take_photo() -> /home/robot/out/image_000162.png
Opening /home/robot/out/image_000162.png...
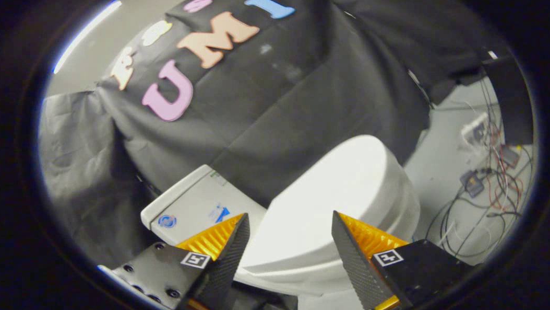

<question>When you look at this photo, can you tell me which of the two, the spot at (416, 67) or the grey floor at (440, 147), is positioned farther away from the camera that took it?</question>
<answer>That's the spot at (416, 67).</answer>
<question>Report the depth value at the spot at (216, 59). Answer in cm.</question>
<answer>Looks like 68.7 cm.</answer>
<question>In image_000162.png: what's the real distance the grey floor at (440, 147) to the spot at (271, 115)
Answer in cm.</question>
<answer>Looks like 87.8 cm.</answer>
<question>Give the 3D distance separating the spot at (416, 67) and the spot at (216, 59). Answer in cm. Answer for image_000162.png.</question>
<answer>Straight line: 119.5 cm.</answer>
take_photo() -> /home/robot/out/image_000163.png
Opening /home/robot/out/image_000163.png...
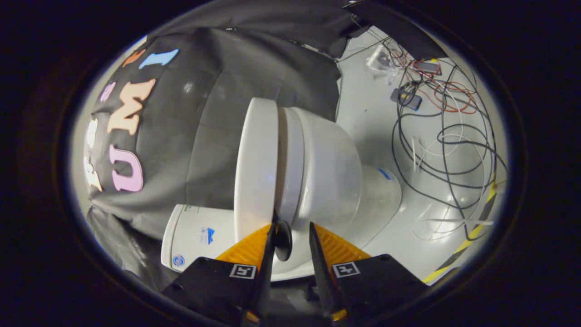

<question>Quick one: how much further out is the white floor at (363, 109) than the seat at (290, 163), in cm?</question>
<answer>Estimated 42.6 cm.</answer>
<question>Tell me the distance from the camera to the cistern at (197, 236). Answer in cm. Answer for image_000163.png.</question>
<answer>Around 37.2 cm.</answer>
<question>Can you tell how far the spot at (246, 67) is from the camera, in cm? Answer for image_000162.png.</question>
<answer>About 72.0 cm.</answer>
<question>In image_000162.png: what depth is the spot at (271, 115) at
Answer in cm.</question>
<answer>Approximately 77.2 cm.</answer>
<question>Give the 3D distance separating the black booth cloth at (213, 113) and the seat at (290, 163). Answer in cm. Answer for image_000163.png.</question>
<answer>roughly 68.0 cm</answer>
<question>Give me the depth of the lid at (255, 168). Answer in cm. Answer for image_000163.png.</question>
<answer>The camera is 13.9 cm from the lid at (255, 168).</answer>
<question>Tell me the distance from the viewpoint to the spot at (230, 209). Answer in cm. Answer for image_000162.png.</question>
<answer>Approximately 52.6 cm.</answer>
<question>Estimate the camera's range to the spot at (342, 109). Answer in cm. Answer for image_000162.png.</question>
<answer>The depth is 74.3 cm.</answer>
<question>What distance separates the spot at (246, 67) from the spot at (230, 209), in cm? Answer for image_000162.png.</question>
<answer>My estimate is 71.5 cm.</answer>
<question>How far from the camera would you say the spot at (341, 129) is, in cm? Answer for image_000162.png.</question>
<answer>Looks like 75.5 cm.</answer>
